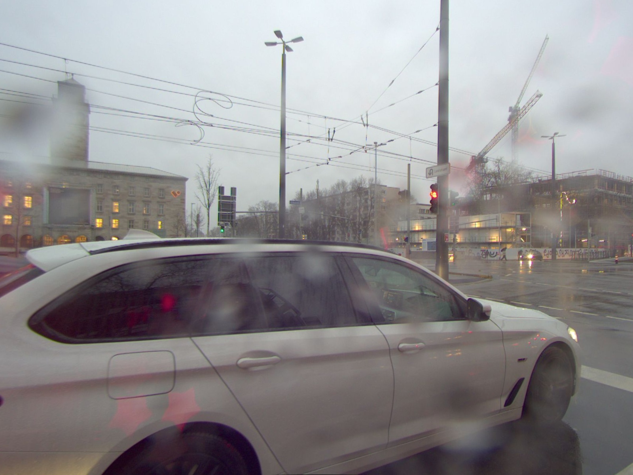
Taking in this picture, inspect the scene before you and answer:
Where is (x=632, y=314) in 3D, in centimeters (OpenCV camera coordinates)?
(642, 151, 780)

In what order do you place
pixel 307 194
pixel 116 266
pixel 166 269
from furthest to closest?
pixel 307 194
pixel 166 269
pixel 116 266

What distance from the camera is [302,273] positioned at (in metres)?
2.44

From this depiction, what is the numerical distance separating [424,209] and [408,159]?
1.99 m

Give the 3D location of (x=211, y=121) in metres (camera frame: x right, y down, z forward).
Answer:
(-0.58, -0.61, 2.16)

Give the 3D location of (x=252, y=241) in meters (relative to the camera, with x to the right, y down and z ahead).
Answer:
(-0.37, 0.02, 2.25)

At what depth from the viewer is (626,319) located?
7385mm

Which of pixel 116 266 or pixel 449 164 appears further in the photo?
pixel 449 164

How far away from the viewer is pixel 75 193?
1872 inches

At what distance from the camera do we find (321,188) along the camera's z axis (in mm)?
23498

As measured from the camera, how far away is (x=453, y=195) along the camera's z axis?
14548mm

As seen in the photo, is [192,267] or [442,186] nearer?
[192,267]

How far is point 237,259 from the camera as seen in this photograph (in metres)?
2.17

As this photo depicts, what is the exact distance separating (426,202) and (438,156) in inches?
67.7

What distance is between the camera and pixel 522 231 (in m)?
73.8

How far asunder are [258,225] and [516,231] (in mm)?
82530

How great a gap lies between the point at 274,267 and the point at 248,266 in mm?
164

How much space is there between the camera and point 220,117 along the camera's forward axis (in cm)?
183

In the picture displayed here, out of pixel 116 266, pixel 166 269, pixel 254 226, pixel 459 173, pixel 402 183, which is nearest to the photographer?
pixel 116 266

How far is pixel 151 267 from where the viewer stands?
196 cm

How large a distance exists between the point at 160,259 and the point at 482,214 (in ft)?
271

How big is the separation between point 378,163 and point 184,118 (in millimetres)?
13662

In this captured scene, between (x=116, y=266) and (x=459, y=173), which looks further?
(x=459, y=173)
